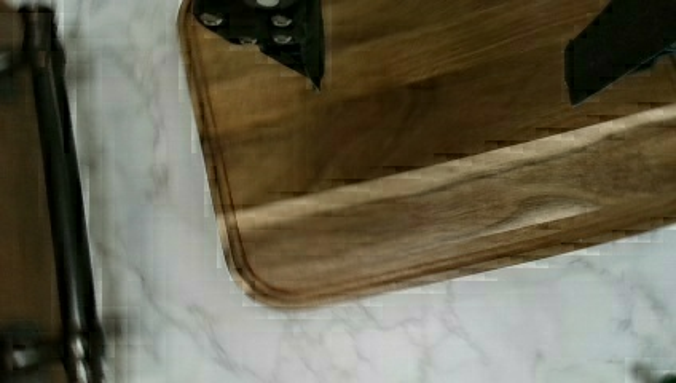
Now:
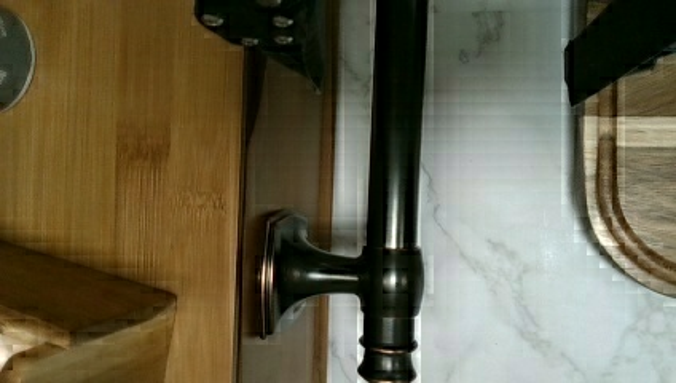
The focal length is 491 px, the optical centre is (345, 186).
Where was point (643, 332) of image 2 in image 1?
[289, 339]
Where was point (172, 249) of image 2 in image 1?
out of view
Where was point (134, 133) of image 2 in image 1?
out of view
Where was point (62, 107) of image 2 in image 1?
out of view
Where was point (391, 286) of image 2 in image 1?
[78, 348]
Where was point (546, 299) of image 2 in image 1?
[228, 335]
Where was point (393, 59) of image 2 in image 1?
[59, 212]
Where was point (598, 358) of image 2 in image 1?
[267, 364]
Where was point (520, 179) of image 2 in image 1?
[197, 261]
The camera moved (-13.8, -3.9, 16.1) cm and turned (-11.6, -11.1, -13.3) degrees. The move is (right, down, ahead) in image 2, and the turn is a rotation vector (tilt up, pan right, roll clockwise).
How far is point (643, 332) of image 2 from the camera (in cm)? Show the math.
Same point in image 1: (289, 339)
Lens distortion: small
With the camera's turn undone = (289, 339) rotated by (11.6, 11.1, 13.3) degrees = (363, 230)
Disparity in x = 363 − 643 = -280 px
Pixels from centre = 363 − 345 = 18 px
Depth = (focal length × move right − pixels from centre × move ahead) ÷ disparity = (491 × (-13.8) − 18 × 16.1) ÷ (-280) = (-6775.8 − 289.8) ÷ (-280) = -7065.6 ÷ (-280) = 25.2 cm
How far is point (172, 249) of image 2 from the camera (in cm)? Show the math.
Same point in image 1: out of view, so can't triangulate
Depth by eye ≈ 17.4 cm
